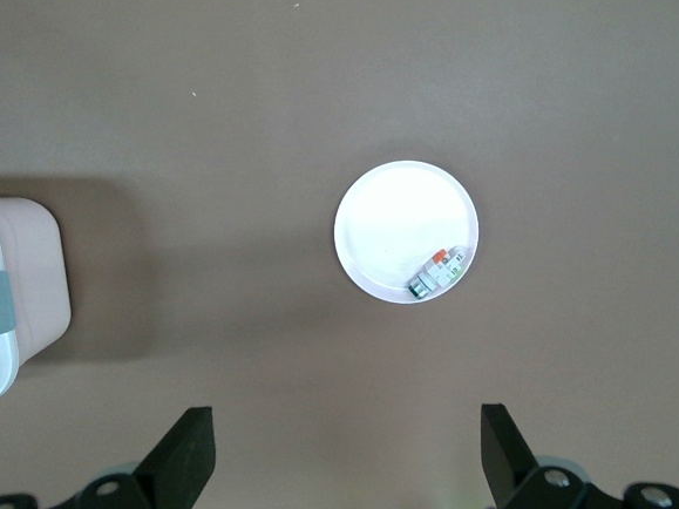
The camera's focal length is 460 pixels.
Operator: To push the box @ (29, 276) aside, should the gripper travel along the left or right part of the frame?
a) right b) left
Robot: b) left
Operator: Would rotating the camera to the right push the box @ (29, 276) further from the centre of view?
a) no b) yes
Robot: b) yes
